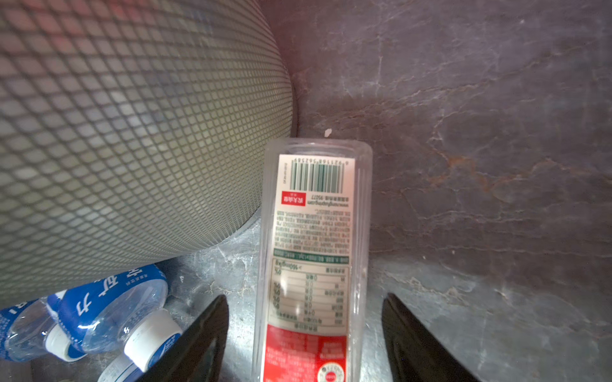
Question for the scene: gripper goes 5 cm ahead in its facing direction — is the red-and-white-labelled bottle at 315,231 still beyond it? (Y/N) N
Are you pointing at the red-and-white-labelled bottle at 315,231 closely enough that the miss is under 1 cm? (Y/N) N
